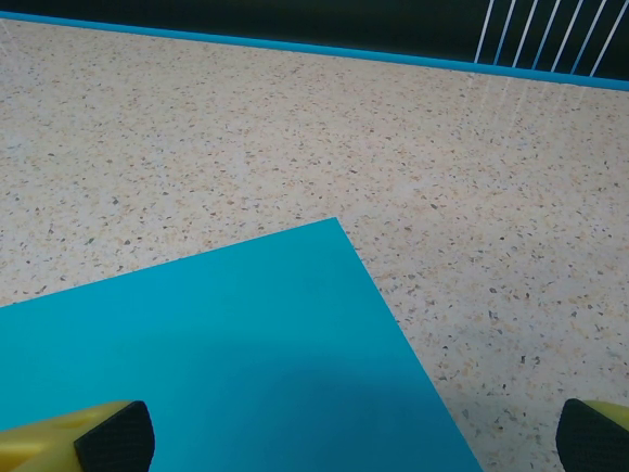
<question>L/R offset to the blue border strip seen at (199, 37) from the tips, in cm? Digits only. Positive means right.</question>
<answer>-14.7</answer>
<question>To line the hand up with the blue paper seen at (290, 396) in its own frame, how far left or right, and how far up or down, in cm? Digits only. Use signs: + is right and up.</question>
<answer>(-2.7, -5.7)</answer>
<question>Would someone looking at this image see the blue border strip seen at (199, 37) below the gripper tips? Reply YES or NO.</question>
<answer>NO.</answer>
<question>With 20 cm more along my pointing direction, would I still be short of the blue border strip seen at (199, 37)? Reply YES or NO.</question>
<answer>YES.</answer>
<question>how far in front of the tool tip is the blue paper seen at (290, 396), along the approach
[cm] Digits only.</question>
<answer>6.8</answer>
